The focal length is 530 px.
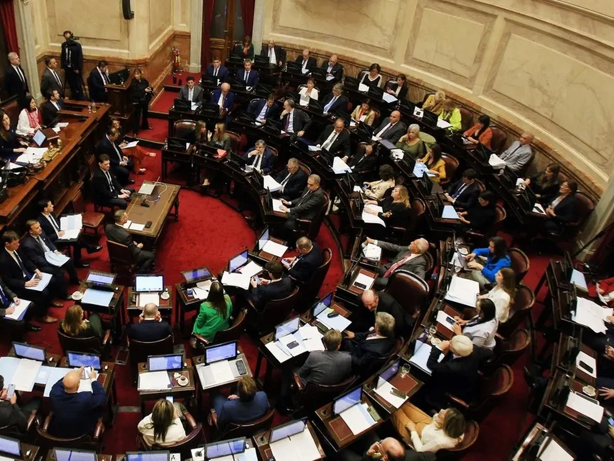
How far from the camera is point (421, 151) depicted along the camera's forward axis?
416 inches

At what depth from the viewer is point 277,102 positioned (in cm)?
1199

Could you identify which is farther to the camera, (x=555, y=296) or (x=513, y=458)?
(x=555, y=296)

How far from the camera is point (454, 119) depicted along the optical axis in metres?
11.8

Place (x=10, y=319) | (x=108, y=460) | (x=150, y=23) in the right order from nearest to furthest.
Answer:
(x=108, y=460), (x=10, y=319), (x=150, y=23)

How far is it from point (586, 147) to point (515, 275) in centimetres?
433

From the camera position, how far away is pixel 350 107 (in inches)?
533

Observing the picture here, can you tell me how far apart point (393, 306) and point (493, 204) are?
10.5 ft

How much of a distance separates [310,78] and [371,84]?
1492mm

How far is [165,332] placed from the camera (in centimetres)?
600

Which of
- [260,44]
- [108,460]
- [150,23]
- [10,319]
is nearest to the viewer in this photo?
[108,460]

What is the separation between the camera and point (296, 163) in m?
9.34

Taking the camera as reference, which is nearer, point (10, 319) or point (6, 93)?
point (10, 319)

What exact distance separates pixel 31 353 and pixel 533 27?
10.4m

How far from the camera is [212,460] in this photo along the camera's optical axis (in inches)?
190

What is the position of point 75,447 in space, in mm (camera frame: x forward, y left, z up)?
(4995, 2268, -2120)

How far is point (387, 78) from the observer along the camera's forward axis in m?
13.8

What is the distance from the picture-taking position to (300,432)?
518 cm

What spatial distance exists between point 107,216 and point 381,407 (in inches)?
241

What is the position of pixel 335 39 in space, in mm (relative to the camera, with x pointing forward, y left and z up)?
(14776, -765, 5292)

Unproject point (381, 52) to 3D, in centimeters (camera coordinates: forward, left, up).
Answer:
(1407, -194, 468)

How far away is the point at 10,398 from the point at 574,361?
20.0 ft

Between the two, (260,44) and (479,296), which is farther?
(260,44)
